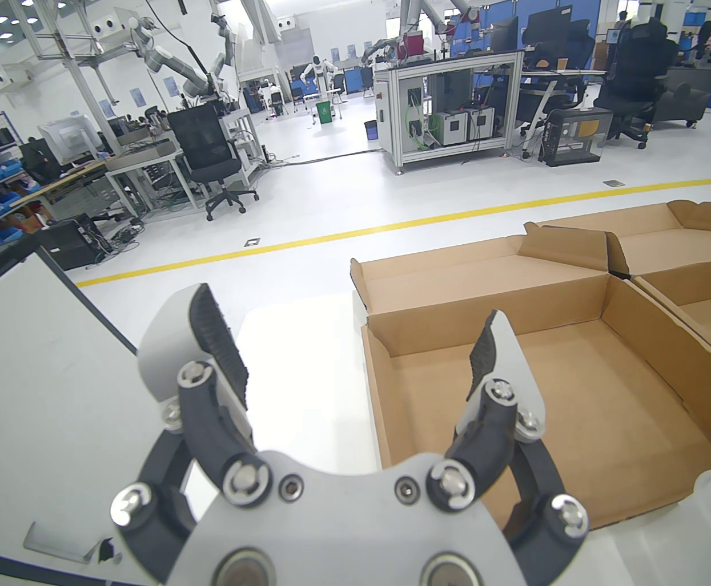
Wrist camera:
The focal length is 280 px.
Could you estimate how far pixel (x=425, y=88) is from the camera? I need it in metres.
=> 2.87 meters.
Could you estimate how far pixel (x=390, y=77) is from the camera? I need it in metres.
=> 2.45 meters.
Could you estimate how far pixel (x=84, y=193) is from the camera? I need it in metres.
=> 2.83 meters.
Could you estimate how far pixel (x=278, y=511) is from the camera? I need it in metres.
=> 0.05 meters.
